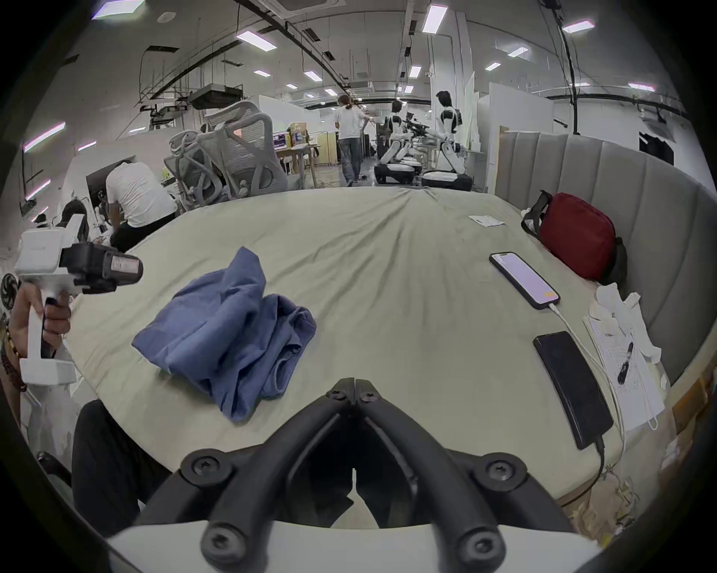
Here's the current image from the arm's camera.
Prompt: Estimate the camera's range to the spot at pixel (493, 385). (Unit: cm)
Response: 18.3

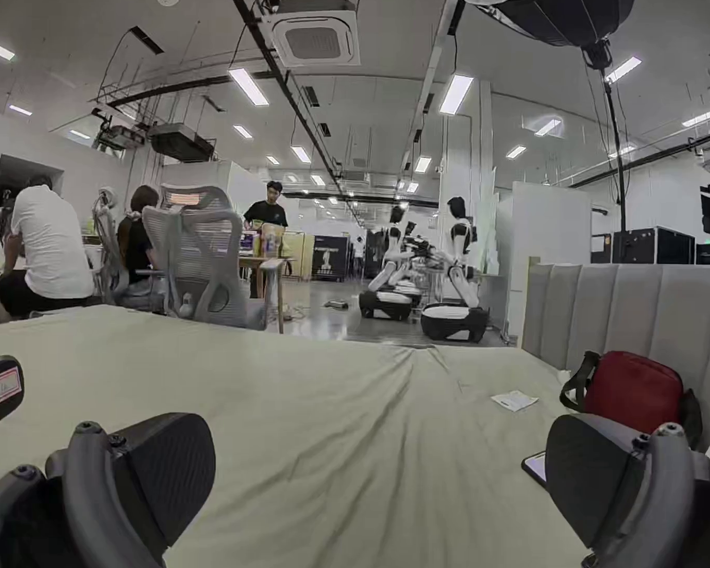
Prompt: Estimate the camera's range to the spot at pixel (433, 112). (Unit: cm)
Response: 583.7

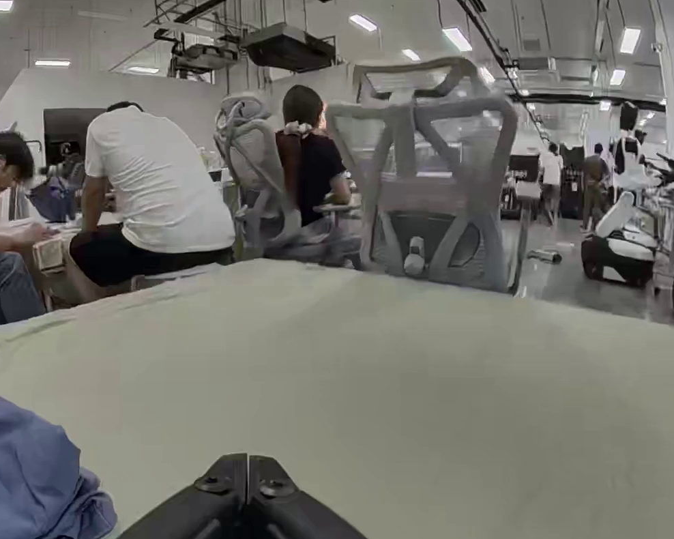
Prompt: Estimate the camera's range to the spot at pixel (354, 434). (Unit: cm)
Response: 39.0

